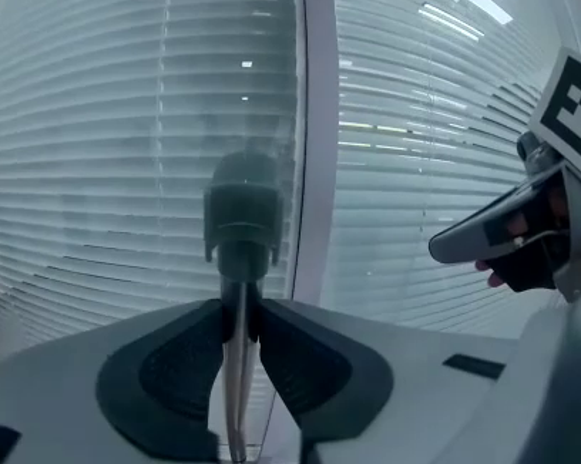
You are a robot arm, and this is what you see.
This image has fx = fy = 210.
1. what depth is the point at (113, 209) at
Report lengths in cm.
20.8 centimetres or so.
2. is the white slatted blinds at (89, 114) further away than 9.1 centimetres from cam
Return a boolean.
True
3. Judging from the image, how far is the white slatted blinds at (89, 114) from the point at (114, 151) (cm)?
approx 6.4 centimetres
4. Camera distance of the point at (71, 288) (cm)?
It's 22.3 centimetres away.
5. What's the depth to the point at (195, 113) (cm)?
19.8 centimetres, roughly.
6. Is the separation between the point at (366, 23) and the camera under 36 centimetres? Return a boolean.
True
7. What's the depth of the point at (114, 151) in this frame (cm)?
Close to 18.8 centimetres.
